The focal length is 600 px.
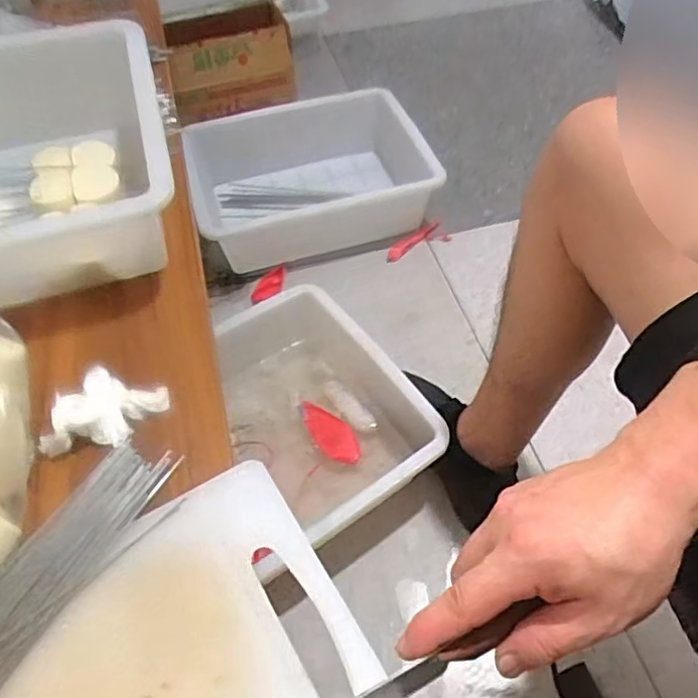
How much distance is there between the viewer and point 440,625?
0.947 ft

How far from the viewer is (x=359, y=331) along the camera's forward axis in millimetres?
769

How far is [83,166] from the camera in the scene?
673mm

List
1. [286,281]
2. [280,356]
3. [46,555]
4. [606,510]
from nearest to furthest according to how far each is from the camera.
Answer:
1. [606,510]
2. [46,555]
3. [280,356]
4. [286,281]

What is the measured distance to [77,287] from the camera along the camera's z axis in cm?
62.8

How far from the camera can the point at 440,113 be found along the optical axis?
51.96 inches

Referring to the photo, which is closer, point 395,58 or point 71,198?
point 71,198

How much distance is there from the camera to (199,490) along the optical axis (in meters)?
0.491

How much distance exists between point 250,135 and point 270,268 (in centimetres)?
26.7

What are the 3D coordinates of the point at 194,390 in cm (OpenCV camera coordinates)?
(-14.1, 3.7, 56.1)

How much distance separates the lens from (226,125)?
1065 mm

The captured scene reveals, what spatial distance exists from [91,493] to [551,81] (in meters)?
1.419

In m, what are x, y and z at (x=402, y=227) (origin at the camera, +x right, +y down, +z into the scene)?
(0.095, -0.216, 1.062)

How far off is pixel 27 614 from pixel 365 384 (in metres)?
0.491

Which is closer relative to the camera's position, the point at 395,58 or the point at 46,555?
the point at 46,555

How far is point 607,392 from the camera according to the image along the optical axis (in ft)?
2.821

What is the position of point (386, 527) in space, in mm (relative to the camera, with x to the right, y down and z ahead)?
(47, 220, 754)

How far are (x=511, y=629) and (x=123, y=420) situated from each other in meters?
0.365

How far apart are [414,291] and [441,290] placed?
45 millimetres

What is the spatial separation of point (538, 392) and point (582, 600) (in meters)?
0.346

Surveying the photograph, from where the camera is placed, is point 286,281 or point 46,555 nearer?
point 46,555

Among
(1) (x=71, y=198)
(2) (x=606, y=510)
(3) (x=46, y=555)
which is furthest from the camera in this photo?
(1) (x=71, y=198)

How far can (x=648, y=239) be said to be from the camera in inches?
18.05
